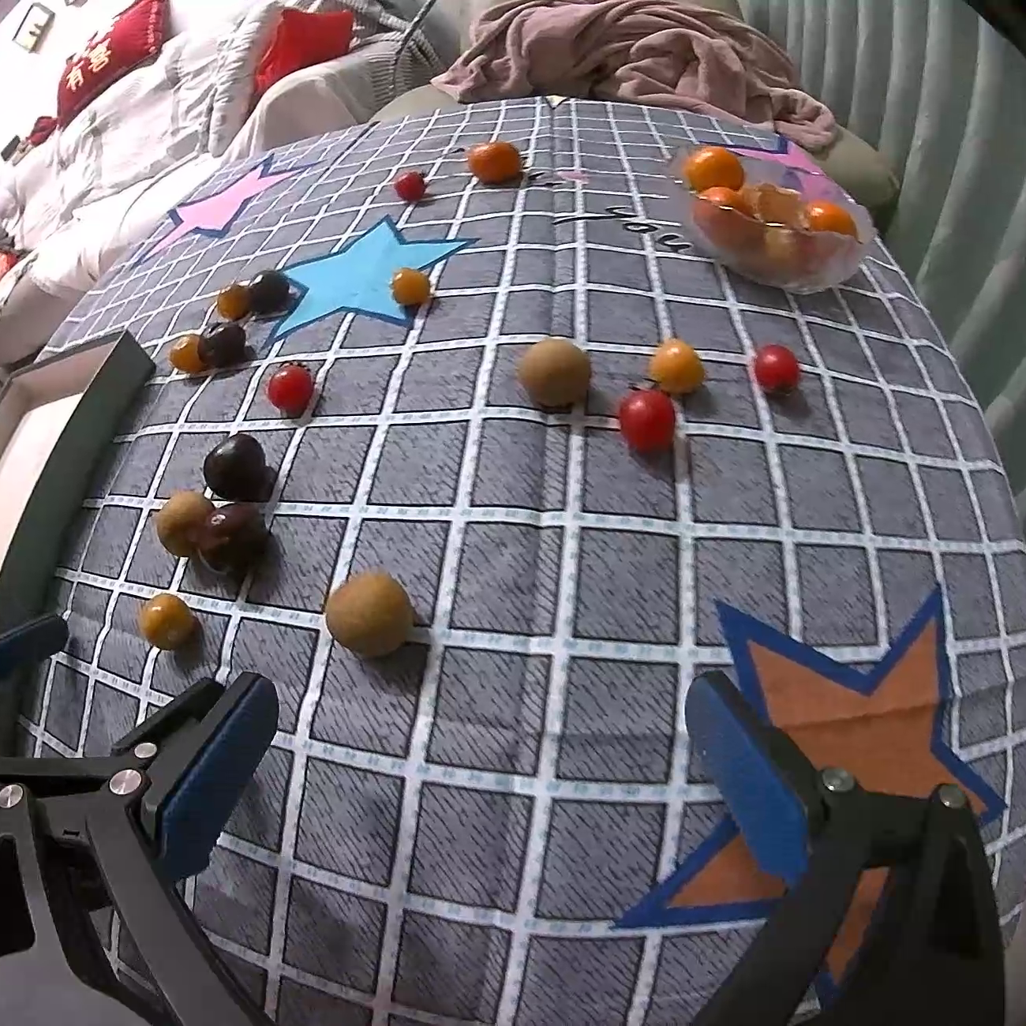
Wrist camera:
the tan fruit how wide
To fit around the tan fruit, the fingers should spread 27 mm.

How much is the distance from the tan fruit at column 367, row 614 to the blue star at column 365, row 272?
The real-world distance between the tan fruit and the blue star is approximately 214 mm.

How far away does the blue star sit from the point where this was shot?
The blue star is at a depth of 249 mm.

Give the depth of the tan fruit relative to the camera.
The depth of the tan fruit is 136 mm.

